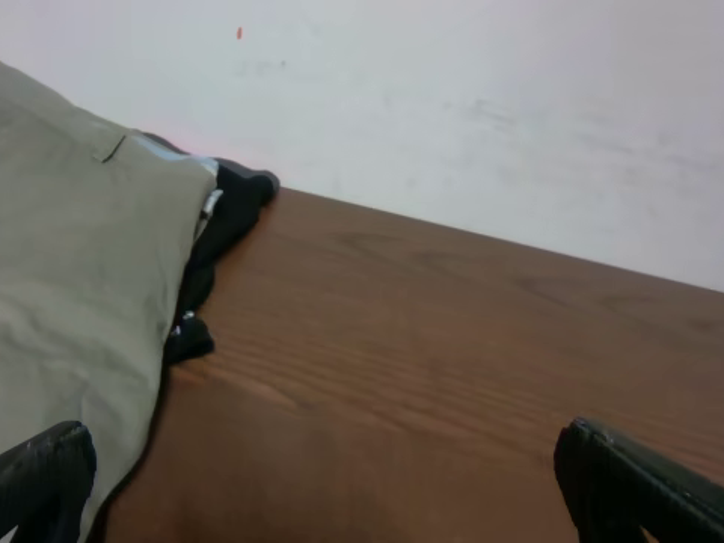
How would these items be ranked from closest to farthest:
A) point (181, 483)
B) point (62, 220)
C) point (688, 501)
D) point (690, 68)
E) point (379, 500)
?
1. point (688, 501)
2. point (181, 483)
3. point (379, 500)
4. point (62, 220)
5. point (690, 68)

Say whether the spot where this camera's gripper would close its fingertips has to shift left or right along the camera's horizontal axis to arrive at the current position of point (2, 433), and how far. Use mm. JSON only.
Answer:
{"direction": "left", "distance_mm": 163}

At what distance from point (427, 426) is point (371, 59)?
40.1 cm

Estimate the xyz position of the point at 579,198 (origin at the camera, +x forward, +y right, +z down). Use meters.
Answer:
(0.599, 0.257, -0.087)

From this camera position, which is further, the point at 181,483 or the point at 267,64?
the point at 267,64

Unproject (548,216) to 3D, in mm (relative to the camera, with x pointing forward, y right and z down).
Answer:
(613, 225, -67)

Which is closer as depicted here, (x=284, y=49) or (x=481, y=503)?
(x=481, y=503)

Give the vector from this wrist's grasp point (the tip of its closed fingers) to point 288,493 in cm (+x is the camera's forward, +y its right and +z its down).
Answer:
(16.6, -3.2, 8.6)

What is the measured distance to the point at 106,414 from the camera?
25.0 centimetres

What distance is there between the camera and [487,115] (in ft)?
1.848

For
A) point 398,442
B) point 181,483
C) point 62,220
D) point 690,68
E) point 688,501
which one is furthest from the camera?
point 690,68

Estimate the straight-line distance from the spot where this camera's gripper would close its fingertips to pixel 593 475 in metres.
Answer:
0.048

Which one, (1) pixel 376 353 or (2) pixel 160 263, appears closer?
(2) pixel 160 263

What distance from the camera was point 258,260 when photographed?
1.489 feet

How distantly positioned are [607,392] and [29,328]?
42.0 centimetres

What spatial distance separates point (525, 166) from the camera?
0.586 m

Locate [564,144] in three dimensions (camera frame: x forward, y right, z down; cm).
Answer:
(57.1, 22.9, -14.5)

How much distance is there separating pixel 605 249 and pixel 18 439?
2.056ft

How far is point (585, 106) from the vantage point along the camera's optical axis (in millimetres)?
551

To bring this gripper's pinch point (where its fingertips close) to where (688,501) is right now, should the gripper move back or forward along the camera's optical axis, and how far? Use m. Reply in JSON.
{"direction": "back", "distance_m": 0.027}

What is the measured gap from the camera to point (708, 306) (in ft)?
1.974

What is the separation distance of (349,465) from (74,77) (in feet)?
1.866

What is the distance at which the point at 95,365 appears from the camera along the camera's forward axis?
265mm

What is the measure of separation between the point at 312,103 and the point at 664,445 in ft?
1.547

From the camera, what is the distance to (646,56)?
52.5cm

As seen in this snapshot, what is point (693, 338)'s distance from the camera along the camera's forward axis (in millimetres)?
526

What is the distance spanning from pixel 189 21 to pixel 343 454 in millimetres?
495
